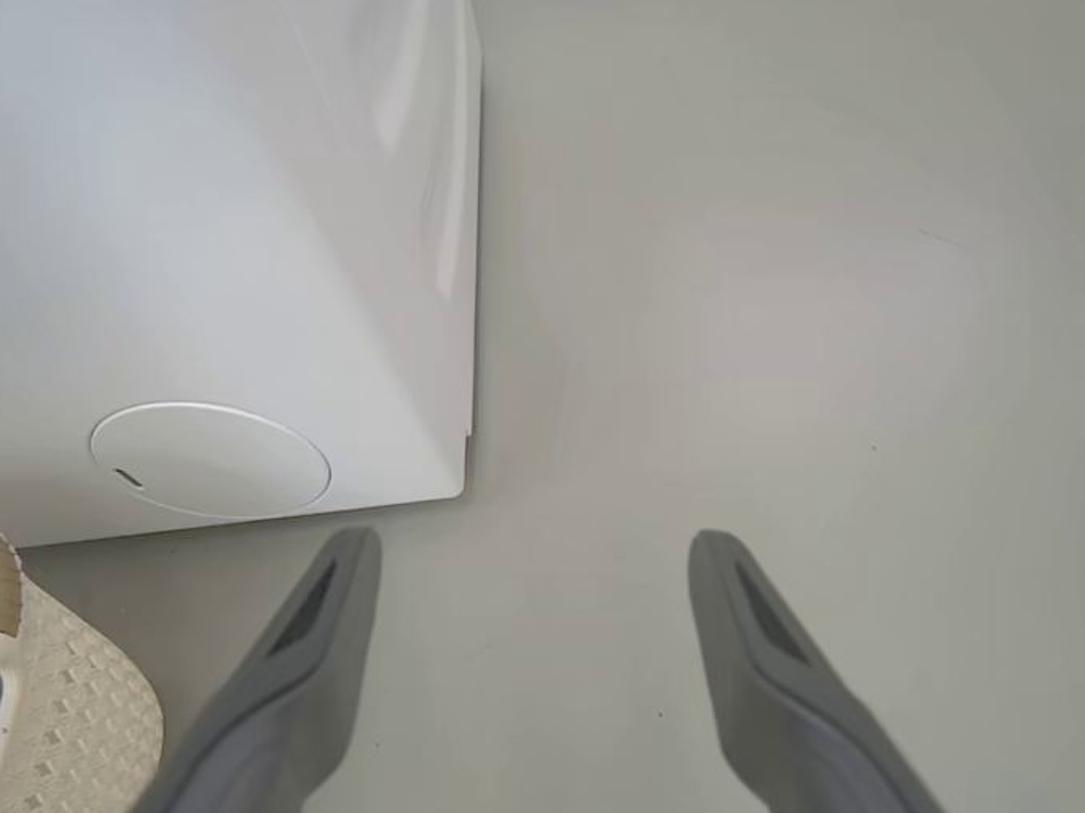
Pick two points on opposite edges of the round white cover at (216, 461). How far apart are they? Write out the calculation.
Actual span: about 10.8 cm
Endpoints: (90, 447), (330, 475)
Span in the image = sqrt((330 - 90)^2 + (475 - 447)^2) = 242 px
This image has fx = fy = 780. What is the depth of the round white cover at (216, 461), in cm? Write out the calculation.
Distance from the camera = focal length * actual span / span in the image = 780 * 10.8 / 242 = 34.8 cm
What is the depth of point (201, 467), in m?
0.367
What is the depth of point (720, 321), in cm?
41.5
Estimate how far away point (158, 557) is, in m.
0.455
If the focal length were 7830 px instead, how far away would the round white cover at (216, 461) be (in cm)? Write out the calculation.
Distance from the camera = focal length * actual span / span in the image = 7830 * 10.8 / 242 = 349.4 cm
